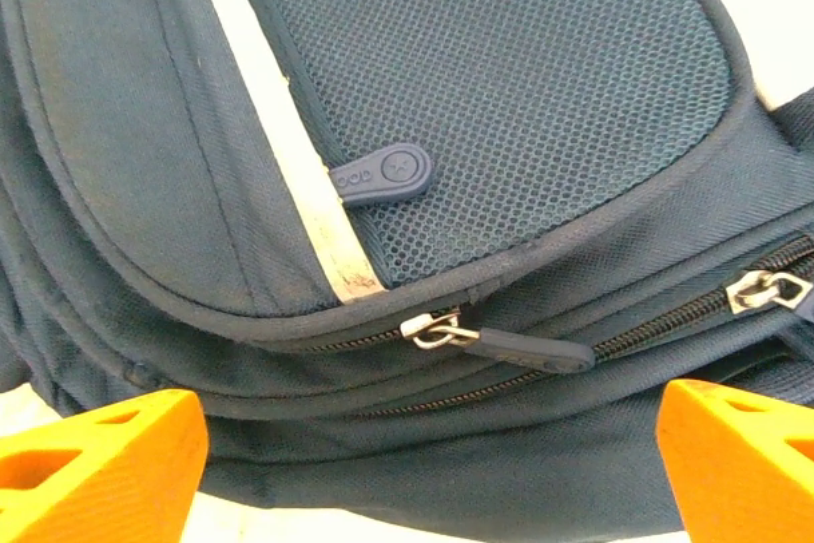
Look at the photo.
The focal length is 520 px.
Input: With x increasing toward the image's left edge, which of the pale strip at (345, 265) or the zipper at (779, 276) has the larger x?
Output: The pale strip.
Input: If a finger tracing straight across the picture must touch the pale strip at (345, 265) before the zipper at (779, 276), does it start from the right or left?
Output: Left.
